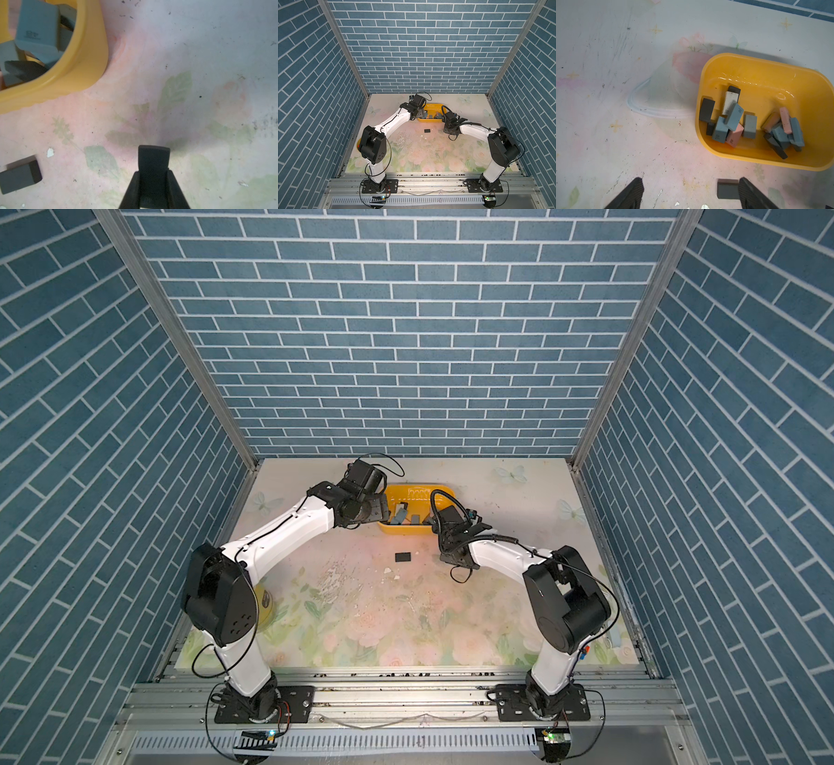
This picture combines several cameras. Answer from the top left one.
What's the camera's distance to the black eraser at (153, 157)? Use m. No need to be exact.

0.09 meters.

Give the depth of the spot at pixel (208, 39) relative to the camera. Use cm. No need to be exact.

13 centimeters.

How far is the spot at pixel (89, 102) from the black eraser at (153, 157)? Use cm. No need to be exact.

10 centimeters.

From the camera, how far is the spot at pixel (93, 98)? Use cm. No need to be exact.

15 centimeters.

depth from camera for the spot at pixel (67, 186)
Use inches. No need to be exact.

6 inches.

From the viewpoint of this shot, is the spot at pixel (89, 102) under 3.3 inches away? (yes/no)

No.

